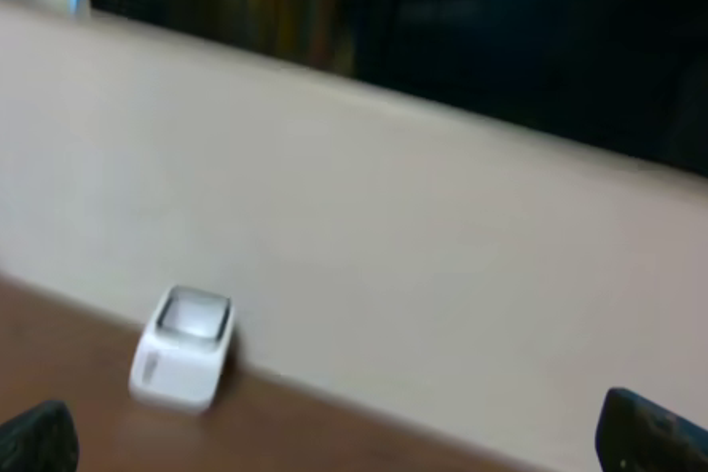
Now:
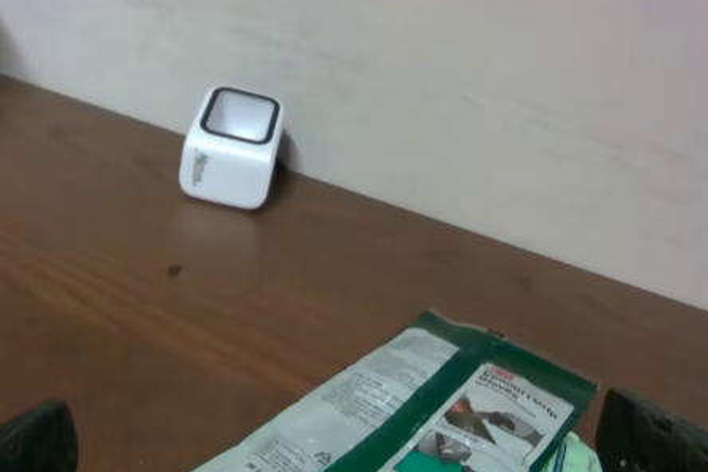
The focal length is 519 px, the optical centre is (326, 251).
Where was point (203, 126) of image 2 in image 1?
[158, 325]
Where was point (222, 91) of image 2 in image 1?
[179, 290]
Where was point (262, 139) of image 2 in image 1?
[214, 336]
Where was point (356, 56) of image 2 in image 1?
[302, 264]
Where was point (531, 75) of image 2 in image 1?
[455, 285]
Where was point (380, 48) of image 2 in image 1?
[323, 258]
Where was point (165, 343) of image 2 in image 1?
out of view
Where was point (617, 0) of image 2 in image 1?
[518, 229]
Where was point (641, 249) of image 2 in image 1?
[570, 441]
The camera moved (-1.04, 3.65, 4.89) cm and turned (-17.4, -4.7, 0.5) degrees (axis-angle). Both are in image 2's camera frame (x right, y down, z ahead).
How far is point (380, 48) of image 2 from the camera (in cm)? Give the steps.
Match in image 1: (323, 258)
Lens distortion: small
Corrected for the turn = (323, 258) rotated by (17.4, 4.7, -0.5) degrees = (366, 96)
Shift in y = 96 - 48 = 48 px
Pixels from centre = 96 - 251 = -155 px
Depth = (focal length * move down - pixels from centre * move ahead) / shift = (519 * 3.65 - (-155) * 4.89) / 48 = (1894.35 - (-757.95)) / 48 = 2652.3 / 48 = 55.3 cm
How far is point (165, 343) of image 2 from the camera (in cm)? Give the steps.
Match in image 1: out of view, so can't triangulate
Depth ~ 34.1 cm
